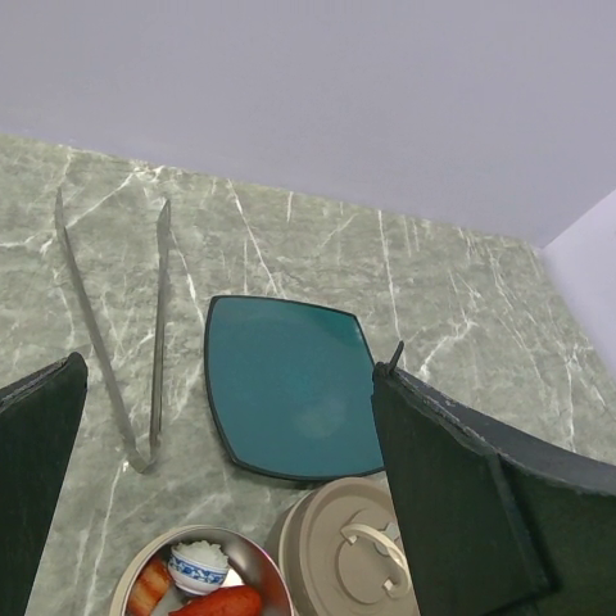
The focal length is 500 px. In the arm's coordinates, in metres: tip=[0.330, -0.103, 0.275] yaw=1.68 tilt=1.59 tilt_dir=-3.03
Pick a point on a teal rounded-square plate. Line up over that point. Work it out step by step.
Teal rounded-square plate: at (288, 365)
Going straight down, the gripper lands at: (85, 571)
Offset right in the picture ≈ 0.147 m
Offset up in the picture ≈ 0.192 m
Picture right, in the arm's axes = (cos(yaw), sin(yaw)) = (cos(1.68), sin(1.68)) = (-0.109, 0.994)
Picture up, in the arm's axes = (-sin(yaw), cos(yaw)) = (-0.994, -0.109)
Move = offset right * picture right + offset up * picture up = 0.147 * (-0.109, 0.994) + 0.192 * (-0.994, -0.109) = (-0.207, 0.125) m
Goal = tip + move = (0.330, -0.103) + (-0.207, 0.125) = (0.123, 0.022) m
Length of the move = sqrt((-0.207)^2 + 0.125^2) = 0.242 m
Already lined up (within 0.02 m)? 0.242 >= 0.02, so no
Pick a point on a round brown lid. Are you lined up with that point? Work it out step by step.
Round brown lid: at (347, 567)
Going straight down, the gripper lands at: (85, 571)
Offset right in the picture ≈ 0.161 m
Offset up in the picture ≈ 0.004 m
Picture right, in the arm's axes = (cos(yaw), sin(yaw)) = (cos(1.68), sin(1.68)) = (-0.109, 0.994)
Picture up, in the arm's axes = (-sin(yaw), cos(yaw)) = (-0.994, -0.109)
Move = offset right * picture right + offset up * picture up = 0.161 * (-0.109, 0.994) + 0.004 * (-0.994, -0.109) = (-0.022, 0.160) m
Goal = tip + move = (0.330, -0.103) + (-0.022, 0.160) = (0.308, 0.057) m
Length of the move = sqrt((-0.022)^2 + 0.160^2) = 0.162 m
Lined up (within 0.02 m)? 0.162 >= 0.02, so no
